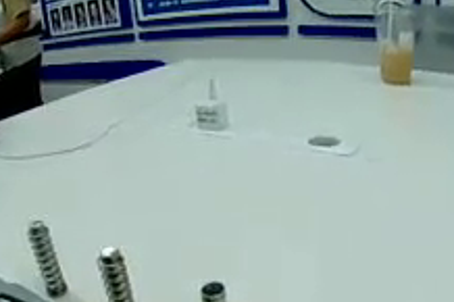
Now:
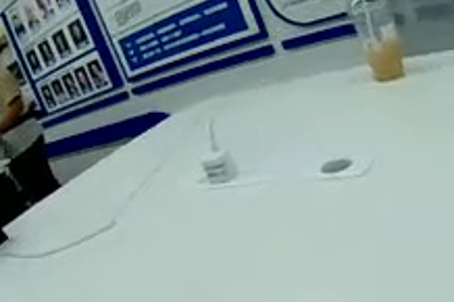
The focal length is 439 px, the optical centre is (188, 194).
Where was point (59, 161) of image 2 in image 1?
[50, 84]
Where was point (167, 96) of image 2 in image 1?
[171, 48]
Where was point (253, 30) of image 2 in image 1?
[273, 7]
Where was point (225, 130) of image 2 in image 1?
[226, 86]
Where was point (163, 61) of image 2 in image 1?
[177, 13]
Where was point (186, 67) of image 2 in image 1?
[198, 25]
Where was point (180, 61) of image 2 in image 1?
[193, 18]
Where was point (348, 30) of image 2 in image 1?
[366, 32]
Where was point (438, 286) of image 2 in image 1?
[403, 267]
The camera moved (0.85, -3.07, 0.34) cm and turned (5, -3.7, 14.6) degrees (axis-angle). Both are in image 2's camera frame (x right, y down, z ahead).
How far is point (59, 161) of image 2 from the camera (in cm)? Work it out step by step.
Same point in image 1: (50, 84)
Lens distortion: too large to triangulate
Depth ≈ 424.8 cm
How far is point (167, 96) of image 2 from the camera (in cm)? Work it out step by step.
Same point in image 1: (171, 48)
Lens distortion: too large to triangulate
Depth ≈ 298.7 cm
